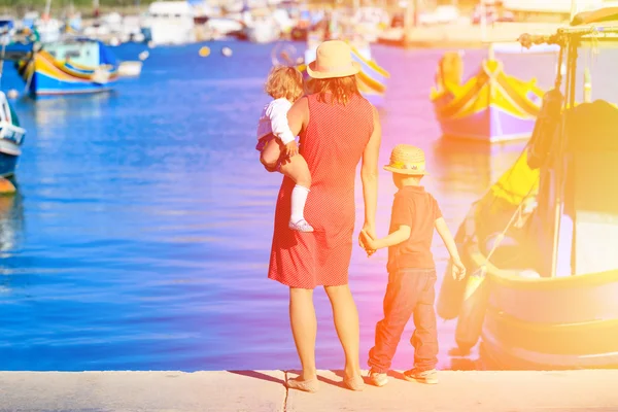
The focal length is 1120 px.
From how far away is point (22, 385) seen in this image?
240 inches

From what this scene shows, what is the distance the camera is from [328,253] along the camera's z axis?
20.0 feet

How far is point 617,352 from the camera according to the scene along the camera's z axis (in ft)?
29.0

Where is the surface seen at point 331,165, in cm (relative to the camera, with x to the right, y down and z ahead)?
(12, -22, 605)

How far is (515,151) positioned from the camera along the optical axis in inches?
1308

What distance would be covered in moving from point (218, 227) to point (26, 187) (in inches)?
296

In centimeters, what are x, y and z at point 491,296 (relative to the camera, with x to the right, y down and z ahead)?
(170, 84, 1041)

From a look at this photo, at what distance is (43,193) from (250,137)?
13477mm

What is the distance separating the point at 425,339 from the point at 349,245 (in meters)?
0.84

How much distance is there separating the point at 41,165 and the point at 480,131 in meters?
13.7

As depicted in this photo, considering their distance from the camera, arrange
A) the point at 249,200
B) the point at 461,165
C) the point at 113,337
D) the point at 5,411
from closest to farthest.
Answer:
1. the point at 5,411
2. the point at 113,337
3. the point at 249,200
4. the point at 461,165

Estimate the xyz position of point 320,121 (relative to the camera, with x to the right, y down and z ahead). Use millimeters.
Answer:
(64, -456, 6008)

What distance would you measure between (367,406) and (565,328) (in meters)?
3.76

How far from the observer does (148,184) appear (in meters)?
25.9

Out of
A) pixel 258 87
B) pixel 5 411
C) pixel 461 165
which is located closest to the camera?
pixel 5 411

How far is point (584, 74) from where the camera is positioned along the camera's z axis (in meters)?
12.1

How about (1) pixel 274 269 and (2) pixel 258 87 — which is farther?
(2) pixel 258 87

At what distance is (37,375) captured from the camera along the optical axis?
20.6 ft

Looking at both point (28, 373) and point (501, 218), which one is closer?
point (28, 373)

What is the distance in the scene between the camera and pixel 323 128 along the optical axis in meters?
6.02

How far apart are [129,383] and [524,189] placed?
815cm

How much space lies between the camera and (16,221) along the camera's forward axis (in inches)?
822

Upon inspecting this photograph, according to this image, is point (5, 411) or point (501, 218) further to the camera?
point (501, 218)
